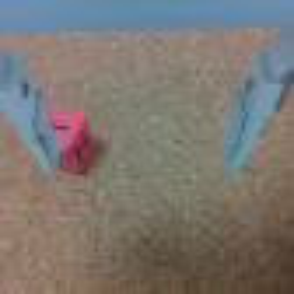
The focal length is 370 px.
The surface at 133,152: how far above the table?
0.0 centimetres

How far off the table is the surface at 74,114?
3.5 centimetres

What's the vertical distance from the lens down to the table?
25.1 centimetres

